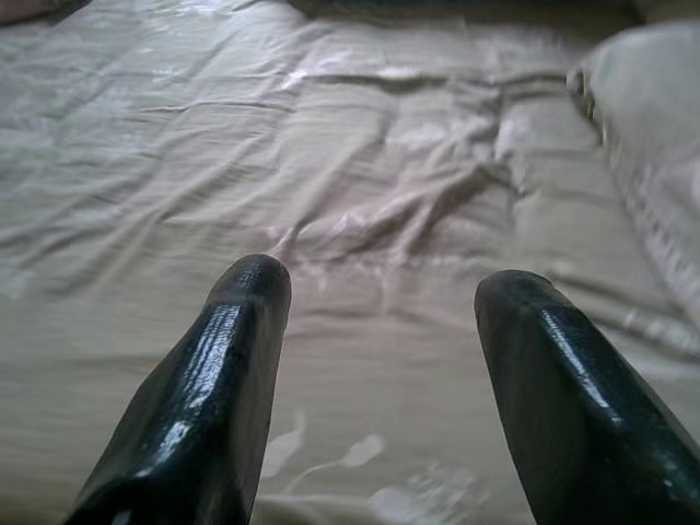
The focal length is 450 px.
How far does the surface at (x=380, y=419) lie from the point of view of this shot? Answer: 32.5 cm
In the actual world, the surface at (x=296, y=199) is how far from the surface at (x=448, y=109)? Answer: 26.7 cm
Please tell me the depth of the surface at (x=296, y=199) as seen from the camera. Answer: 47.8 cm
